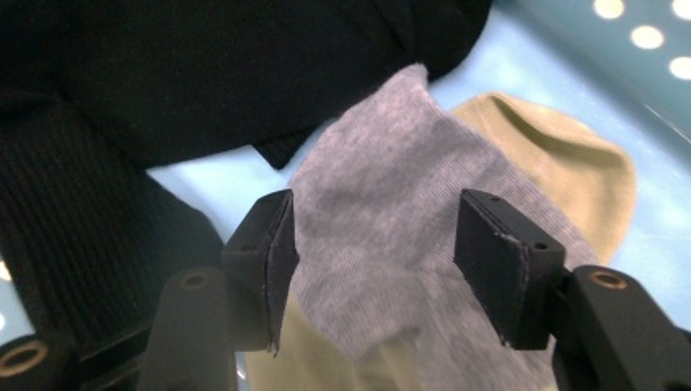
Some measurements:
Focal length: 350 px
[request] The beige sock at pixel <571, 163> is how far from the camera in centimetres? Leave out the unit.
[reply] 11.9
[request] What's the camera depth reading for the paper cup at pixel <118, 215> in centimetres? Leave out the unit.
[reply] no paper cup in this image
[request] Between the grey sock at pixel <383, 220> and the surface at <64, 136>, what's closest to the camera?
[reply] grey sock at pixel <383, 220>
